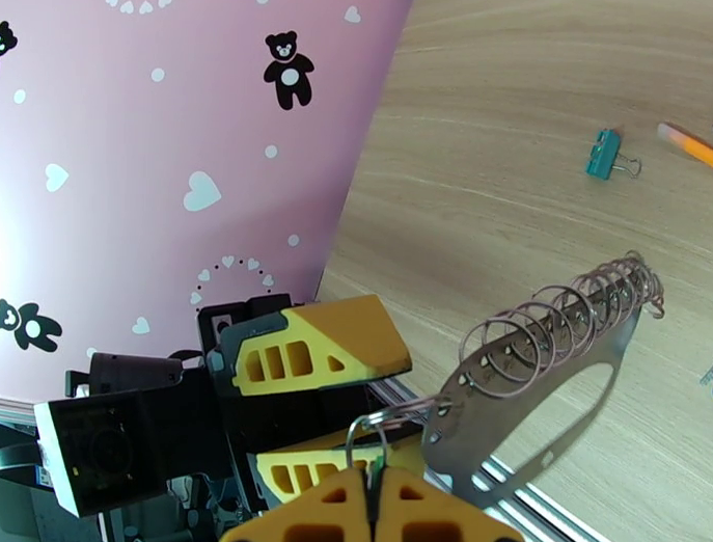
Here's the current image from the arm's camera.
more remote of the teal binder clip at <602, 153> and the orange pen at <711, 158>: The teal binder clip.
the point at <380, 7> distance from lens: 77 cm.
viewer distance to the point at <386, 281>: 66 cm.
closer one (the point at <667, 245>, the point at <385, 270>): The point at <667, 245>.
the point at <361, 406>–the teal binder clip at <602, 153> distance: 36 cm.
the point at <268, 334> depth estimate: 14 cm.
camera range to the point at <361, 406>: 19 cm.
